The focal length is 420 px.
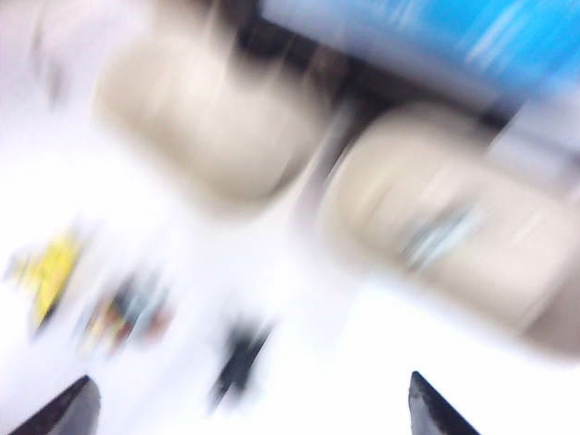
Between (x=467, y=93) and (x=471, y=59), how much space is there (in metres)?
0.018

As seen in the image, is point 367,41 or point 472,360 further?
point 472,360

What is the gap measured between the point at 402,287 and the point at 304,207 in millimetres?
95

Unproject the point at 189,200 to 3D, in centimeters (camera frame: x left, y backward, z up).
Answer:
(8.3, -34.8, 1.5)

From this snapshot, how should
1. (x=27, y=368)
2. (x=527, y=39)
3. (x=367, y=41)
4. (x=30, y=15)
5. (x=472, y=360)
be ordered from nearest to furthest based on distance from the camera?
(x=527, y=39) → (x=367, y=41) → (x=472, y=360) → (x=27, y=368) → (x=30, y=15)

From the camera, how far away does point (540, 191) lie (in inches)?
10.40

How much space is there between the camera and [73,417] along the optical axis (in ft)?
0.274

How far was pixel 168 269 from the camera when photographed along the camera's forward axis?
1.104ft

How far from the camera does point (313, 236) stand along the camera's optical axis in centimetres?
32.3

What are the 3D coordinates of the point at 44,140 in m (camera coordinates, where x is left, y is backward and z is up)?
(0.224, -0.385, 0.070)

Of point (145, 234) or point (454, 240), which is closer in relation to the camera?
point (454, 240)

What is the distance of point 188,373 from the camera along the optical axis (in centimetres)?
31.4

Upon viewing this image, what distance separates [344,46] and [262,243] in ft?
0.513

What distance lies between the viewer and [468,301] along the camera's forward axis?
292mm

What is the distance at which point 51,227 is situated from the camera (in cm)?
36.2

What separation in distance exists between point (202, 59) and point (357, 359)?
0.921 feet

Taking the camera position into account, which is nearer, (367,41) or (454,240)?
(367,41)

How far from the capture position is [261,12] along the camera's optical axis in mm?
258

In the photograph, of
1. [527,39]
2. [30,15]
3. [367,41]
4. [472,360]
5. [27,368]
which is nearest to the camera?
[527,39]

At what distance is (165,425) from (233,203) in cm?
17.2

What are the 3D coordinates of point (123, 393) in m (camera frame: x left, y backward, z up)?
(0.126, -0.319, -0.133)

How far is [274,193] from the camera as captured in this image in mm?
336

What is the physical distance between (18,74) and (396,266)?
39.8 centimetres
